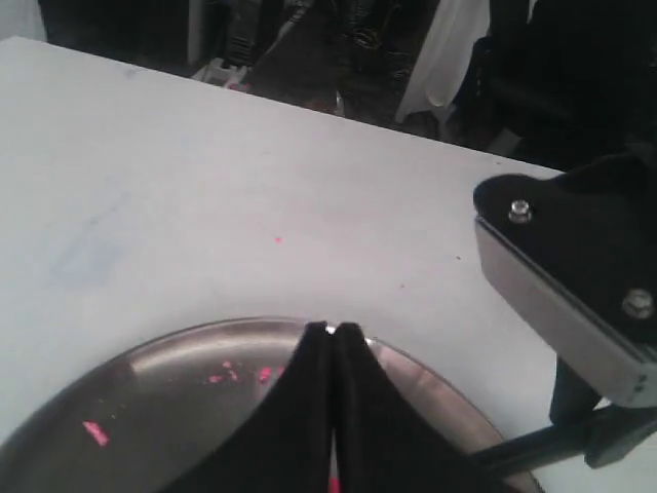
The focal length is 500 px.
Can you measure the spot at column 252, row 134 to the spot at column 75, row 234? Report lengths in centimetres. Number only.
22.2
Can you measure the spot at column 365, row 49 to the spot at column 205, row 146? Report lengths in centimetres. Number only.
220.9
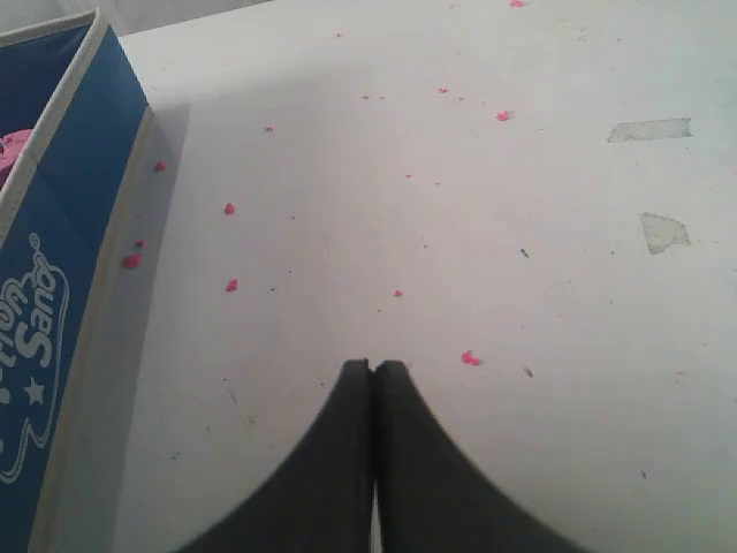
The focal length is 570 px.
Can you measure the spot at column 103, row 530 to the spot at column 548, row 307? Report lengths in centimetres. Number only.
20.0
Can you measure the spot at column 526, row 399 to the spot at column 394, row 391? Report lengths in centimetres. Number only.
14.0
